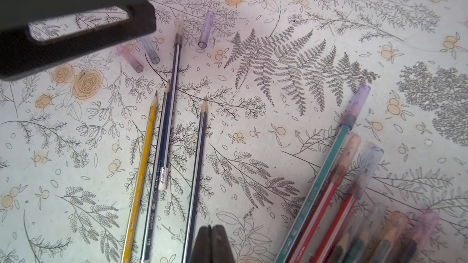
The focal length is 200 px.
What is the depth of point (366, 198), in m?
0.17
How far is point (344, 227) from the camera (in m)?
0.16
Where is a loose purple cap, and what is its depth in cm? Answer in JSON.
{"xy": [206, 30], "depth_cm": 23.1}
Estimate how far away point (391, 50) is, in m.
0.21
